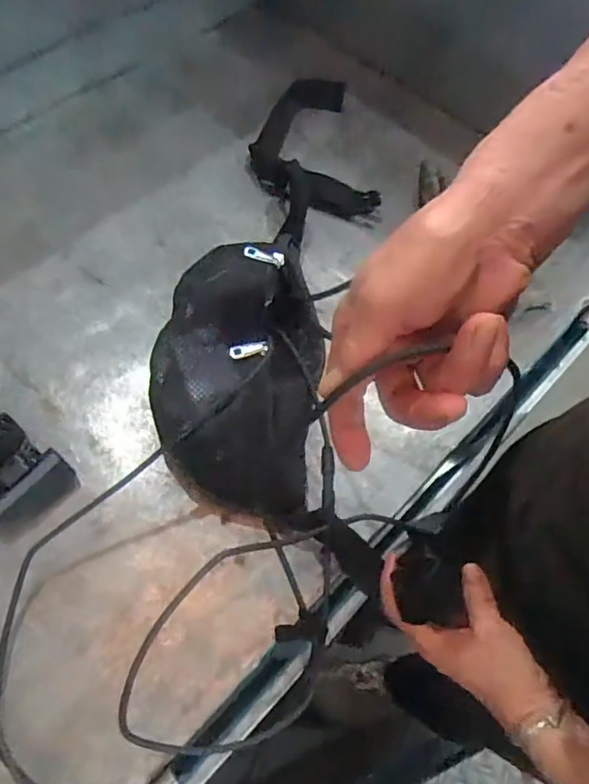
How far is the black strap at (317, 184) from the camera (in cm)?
66.8
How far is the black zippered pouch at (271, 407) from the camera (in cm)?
50.0
